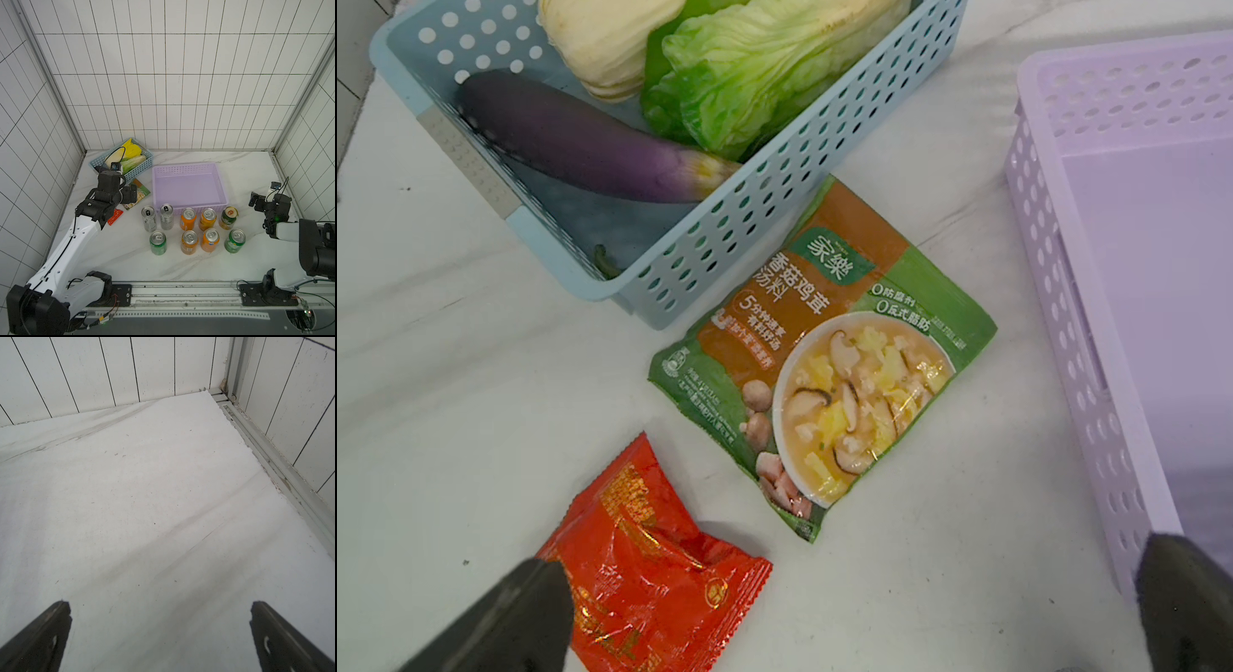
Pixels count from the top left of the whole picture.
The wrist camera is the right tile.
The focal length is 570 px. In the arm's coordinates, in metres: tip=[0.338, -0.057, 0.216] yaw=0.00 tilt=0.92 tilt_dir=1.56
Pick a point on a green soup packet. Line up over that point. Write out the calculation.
Green soup packet: at (822, 359)
Spot straight below the gripper: (815, 557)
Gap right in the picture ≈ 0.004 m
Gap up in the picture ≈ 0.089 m
Picture right, in the arm's axes = (cos(yaw), sin(yaw)) = (cos(0.00), sin(0.00)) = (1.000, 0.000)
Picture up, in the arm's axes = (-sin(yaw), cos(yaw)) = (0.000, 1.000)
Move = gap right * picture right + gap up * picture up = 0.004 * (1.000, 0.000) + 0.089 * (0.000, 1.000) = (0.004, 0.089) m
Target = tip + move = (0.338, -0.057) + (0.004, 0.089) = (0.342, 0.032) m
Distance to move = sqrt(0.004^2 + 0.089^2) = 0.089 m
Lined up before moving (within 0.02 m)? 0.089 >= 0.02, so no
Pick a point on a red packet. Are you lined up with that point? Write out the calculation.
Red packet: at (656, 587)
Spot straight below the gripper: (815, 557)
Gap right in the picture ≈ -0.073 m
Gap up in the picture ≈ -0.011 m
Picture right, in the arm's axes = (cos(yaw), sin(yaw)) = (cos(0.00), sin(0.00)) = (1.000, 0.000)
Picture up, in the arm's axes = (-sin(yaw), cos(yaw)) = (0.000, 1.000)
Move = gap right * picture right + gap up * picture up = -0.073 * (1.000, 0.000) + (-0.011) * (0.000, 1.000) = (-0.073, -0.011) m
Target = tip + move = (0.338, -0.057) + (-0.073, -0.011) = (0.265, -0.068) m
Distance to move = sqrt((-0.073)^2 + (-0.011)^2) = 0.074 m
Lined up (within 0.02 m)? 0.074 >= 0.02, so no
